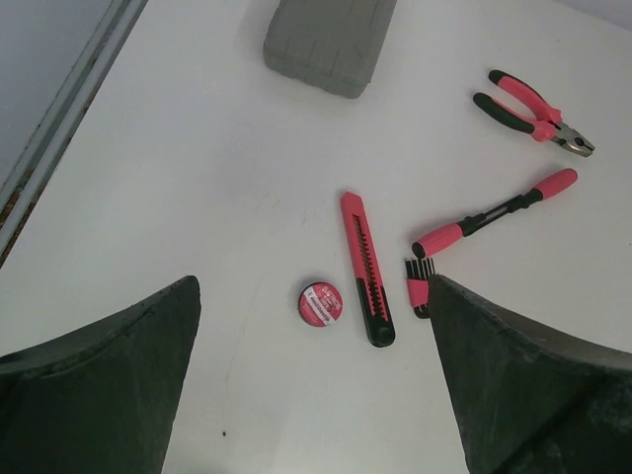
Question: Swinging the camera left or right would put the red-handled screwdriver located at (439,239) closer to the centre of view. Which is it? Return JSON.
Answer: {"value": "right"}

Question: To bring the red handle located at (565,178) and the gripper together by moving only the red handle located at (565,178), which way should it go in the camera view: left or right? Return JSON.
Answer: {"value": "left"}

Question: Hooking the red-handled screwdriver located at (439,239) and towing it rightward across the picture would take it which way, away from the centre or toward the centre? Return JSON.
Answer: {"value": "away from the centre"}

Question: Moving rightward in the image from the red handle located at (565,178), is the gripper heading toward or away from the round red disc located at (321,300)? Return JSON.
Answer: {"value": "away from"}

